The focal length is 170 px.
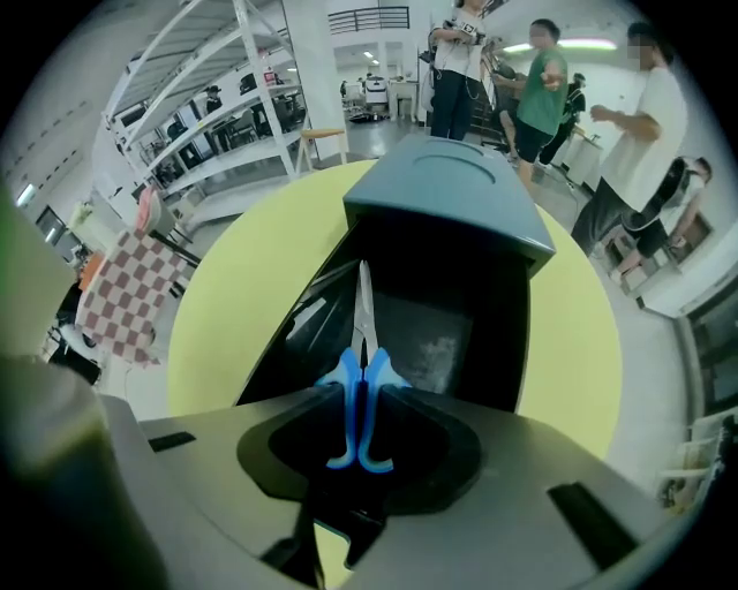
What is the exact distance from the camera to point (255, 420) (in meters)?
0.070

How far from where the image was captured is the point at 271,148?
33.33 inches

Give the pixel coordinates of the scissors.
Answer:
(360, 375)

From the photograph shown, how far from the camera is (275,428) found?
69 millimetres
